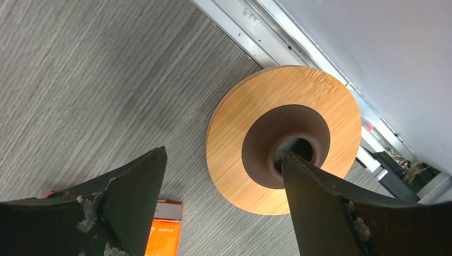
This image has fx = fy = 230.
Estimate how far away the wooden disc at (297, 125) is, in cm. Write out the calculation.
Physical span ≈ 11.9 cm
Edges: (212, 181), (349, 92)
Span in the image = √((349 − 212)² + (181 − 92)²) = 163 px
Depth = focal length × physical span ÷ span in the image = 230 × 11.9 ÷ 163 = 16.8 cm
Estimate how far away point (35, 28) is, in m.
0.135
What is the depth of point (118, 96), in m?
0.155
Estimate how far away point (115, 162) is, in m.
0.171
